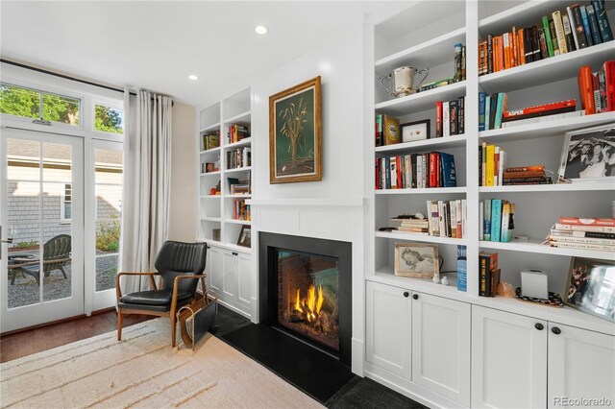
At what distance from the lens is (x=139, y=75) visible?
10.4 ft

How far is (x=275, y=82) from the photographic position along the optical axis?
2.91 metres

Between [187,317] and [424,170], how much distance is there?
2.45m

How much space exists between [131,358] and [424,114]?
314 centimetres

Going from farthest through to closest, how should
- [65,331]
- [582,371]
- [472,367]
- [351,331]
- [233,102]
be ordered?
1. [233,102]
2. [65,331]
3. [351,331]
4. [472,367]
5. [582,371]

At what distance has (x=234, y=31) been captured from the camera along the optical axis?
2.34 meters

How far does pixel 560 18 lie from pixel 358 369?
8.27 feet

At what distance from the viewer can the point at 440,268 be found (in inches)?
85.1

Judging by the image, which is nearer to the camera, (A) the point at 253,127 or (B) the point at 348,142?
(B) the point at 348,142

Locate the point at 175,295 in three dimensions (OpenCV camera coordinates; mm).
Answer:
(-1226, 843, 2666)

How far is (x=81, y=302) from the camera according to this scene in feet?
10.9

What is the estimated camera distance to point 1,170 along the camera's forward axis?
286 cm

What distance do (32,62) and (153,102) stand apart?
1124 mm

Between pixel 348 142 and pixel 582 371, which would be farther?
pixel 348 142

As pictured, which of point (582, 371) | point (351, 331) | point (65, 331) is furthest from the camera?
point (65, 331)

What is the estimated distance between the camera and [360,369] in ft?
7.18

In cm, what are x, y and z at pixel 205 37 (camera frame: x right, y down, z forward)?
(-87, -141, 243)

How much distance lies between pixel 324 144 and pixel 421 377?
73.7 inches

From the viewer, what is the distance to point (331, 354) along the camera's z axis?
97.3 inches

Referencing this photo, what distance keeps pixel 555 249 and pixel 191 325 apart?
2.71 metres

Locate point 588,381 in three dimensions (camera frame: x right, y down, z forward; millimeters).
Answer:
(1348, 850, 1378)

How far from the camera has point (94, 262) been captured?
135 inches

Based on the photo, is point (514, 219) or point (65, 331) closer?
point (514, 219)
